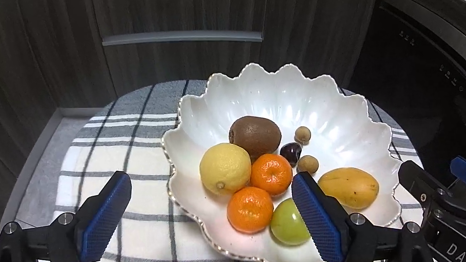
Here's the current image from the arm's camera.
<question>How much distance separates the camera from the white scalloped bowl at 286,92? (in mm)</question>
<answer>323</answer>
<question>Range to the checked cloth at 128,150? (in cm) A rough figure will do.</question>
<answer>29</answer>
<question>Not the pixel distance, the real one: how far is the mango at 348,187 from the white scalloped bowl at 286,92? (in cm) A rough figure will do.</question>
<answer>17</answer>
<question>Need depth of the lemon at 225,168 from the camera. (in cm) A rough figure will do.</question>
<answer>20</answer>
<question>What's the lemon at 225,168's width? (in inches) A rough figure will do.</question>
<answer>2</answer>
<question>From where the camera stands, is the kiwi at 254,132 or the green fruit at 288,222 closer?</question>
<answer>green fruit</answer>
